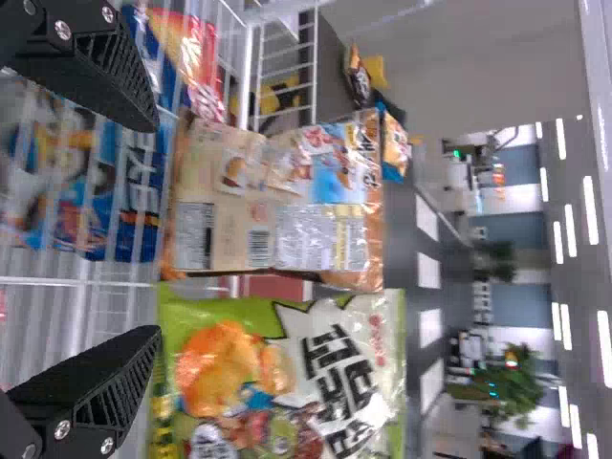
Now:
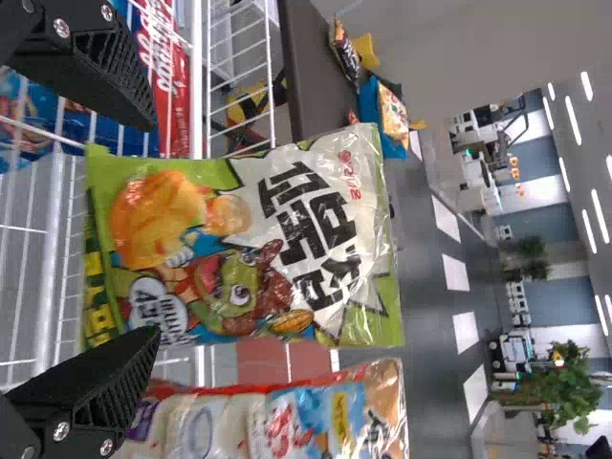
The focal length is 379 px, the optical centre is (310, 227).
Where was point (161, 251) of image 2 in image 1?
[220, 403]
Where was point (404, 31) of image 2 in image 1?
[416, 58]
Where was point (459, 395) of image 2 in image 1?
[415, 388]
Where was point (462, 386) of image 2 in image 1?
[419, 379]
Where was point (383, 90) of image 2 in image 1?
[389, 119]
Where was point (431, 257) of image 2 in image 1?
[409, 255]
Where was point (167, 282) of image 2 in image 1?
[223, 429]
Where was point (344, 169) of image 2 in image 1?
[373, 335]
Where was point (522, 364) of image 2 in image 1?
[477, 361]
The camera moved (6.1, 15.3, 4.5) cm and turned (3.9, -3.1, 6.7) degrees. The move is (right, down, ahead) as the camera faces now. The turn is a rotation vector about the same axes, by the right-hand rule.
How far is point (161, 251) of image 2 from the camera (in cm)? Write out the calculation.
Match in image 1: (220, 403)
Lens distortion: small
Corrected for the turn = (220, 403) rotated by (-3.9, 3.1, -6.7) degrees = (262, 442)
Shift in y = 442 - 251 = 191 px
Pixels from centre = 442 - 227 = 215 px
Depth = (focal length * move down - pixels from centre * move ahead) / shift = (379 * 15.3 - 215 * 4.5) / 191 = (5798.7 - 967.5) / 191 = 4831.2 / 191 = 25.3 cm
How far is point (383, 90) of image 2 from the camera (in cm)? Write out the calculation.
Match in image 1: (389, 119)
Lens distortion: small
Corrected for the turn = (389, 119) rotated by (-3.9, 3.1, -6.7) degrees = (397, 136)
Shift in y = 136 - 90 = 46 px
Pixels from centre = 136 - 227 = -91 px
Depth = (focal length * move down - pixels from centre * move ahead) / shift = (379 * 15.3 - (-91) * 4.5) / 46 = (5798.7 - (-409.5)) / 46 = 6208.2 / 46 = 135.0 cm
